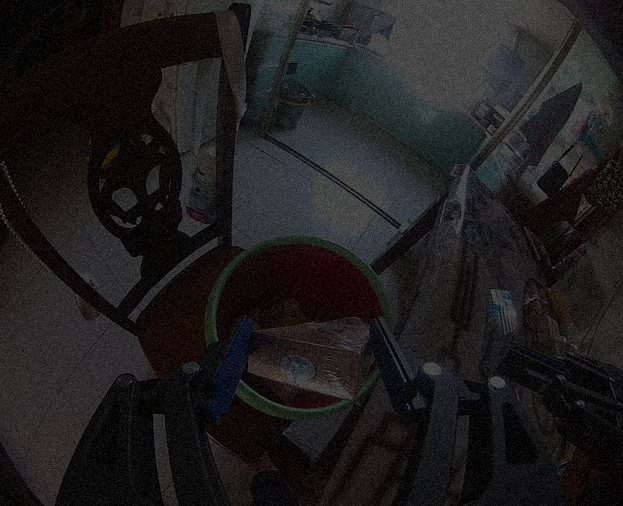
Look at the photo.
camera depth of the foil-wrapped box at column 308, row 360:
0.11 m.
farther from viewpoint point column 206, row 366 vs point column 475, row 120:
Point column 475, row 120.
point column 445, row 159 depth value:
2.14 m.
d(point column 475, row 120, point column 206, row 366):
2.73 m.
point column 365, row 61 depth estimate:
1.82 m.
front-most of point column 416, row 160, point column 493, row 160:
Point column 493, row 160.
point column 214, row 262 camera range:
0.54 m.
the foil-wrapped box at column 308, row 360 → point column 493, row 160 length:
1.33 m.
